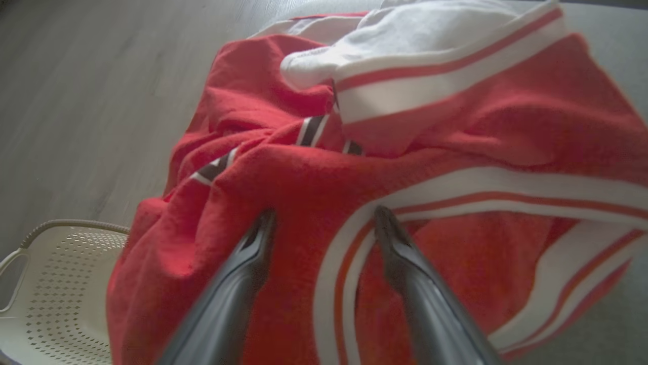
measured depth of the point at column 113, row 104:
76.0 cm
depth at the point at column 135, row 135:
70.5 cm
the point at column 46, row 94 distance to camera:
82.9 cm
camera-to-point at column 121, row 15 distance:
93.8 cm
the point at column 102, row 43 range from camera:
88.8 cm
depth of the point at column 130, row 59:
83.0 cm
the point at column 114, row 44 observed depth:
87.5 cm
